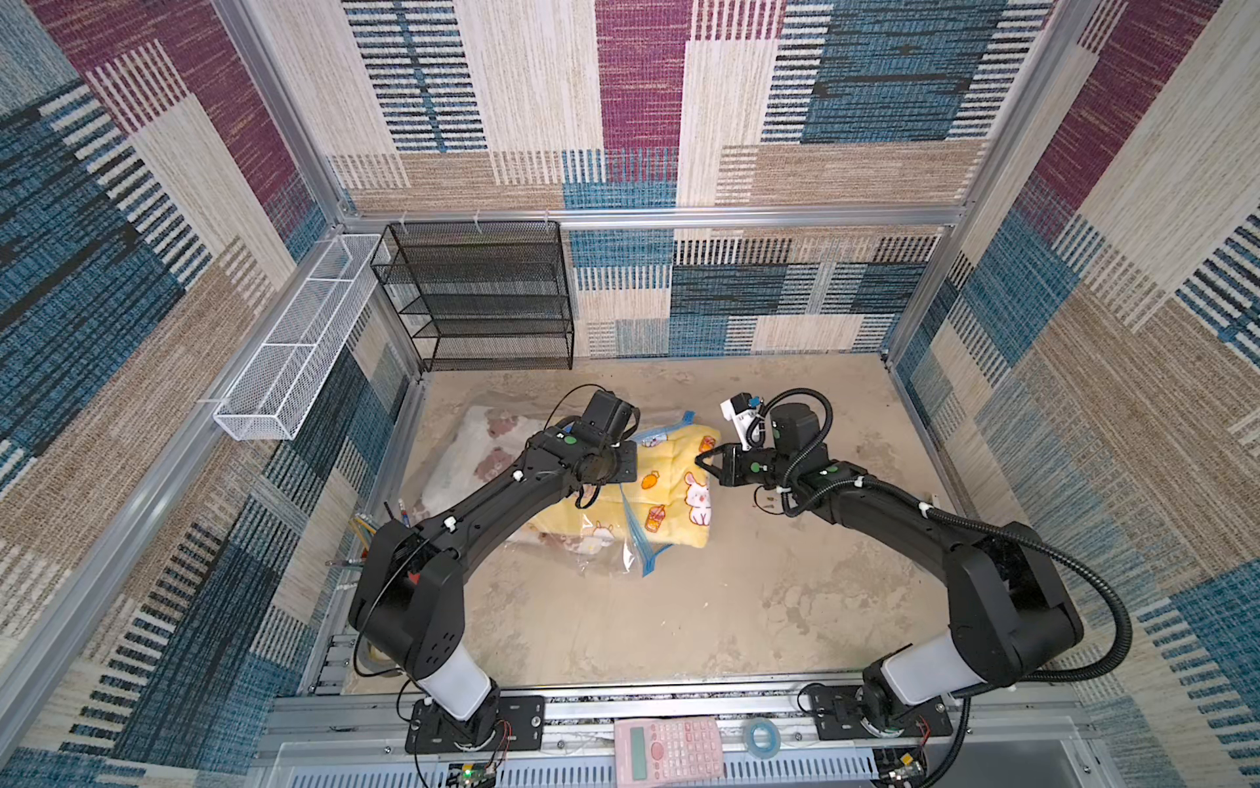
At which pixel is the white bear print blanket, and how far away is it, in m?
(487, 436), 1.044 m
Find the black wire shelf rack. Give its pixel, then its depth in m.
(492, 294), 1.119 m
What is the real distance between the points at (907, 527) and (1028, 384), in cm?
50.3
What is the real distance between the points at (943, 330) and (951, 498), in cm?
35.6
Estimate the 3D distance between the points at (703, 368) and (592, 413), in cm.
59.0
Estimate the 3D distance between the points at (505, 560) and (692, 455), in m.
0.395
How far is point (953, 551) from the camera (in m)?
0.479
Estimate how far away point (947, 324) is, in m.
1.054
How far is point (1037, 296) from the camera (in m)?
0.811
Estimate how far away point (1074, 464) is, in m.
0.751
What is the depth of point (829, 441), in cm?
69.7
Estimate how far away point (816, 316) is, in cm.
118.2
